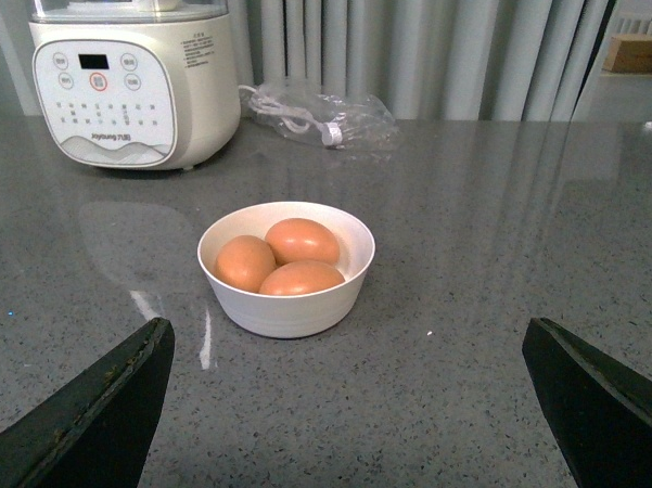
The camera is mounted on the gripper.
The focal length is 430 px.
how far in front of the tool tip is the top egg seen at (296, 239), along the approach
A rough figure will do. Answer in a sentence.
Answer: Only counting the approach direction, the top egg seen at (296, 239) is forward of the fingertip plane by 19 cm.
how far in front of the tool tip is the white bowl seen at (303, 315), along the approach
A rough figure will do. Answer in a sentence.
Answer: Only counting the approach direction, the white bowl seen at (303, 315) is forward of the fingertip plane by 12 cm.
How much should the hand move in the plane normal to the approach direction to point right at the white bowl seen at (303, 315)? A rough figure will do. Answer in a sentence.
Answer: The sideways and vertical offset from the gripper's axis to the white bowl seen at (303, 315) is 1 cm to the left and 10 cm down.
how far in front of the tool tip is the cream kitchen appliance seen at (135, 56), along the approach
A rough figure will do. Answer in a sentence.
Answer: Only counting the approach direction, the cream kitchen appliance seen at (135, 56) is forward of the fingertip plane by 37 cm.
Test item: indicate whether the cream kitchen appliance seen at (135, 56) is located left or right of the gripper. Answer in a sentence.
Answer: The cream kitchen appliance seen at (135, 56) is positioned to the gripper's left.
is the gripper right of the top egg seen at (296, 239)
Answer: yes
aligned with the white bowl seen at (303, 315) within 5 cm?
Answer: no
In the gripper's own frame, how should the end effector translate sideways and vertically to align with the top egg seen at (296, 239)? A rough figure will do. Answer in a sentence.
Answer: To center the top egg seen at (296, 239) on the tool axis, the gripper moves 2 cm to the left and 9 cm down.
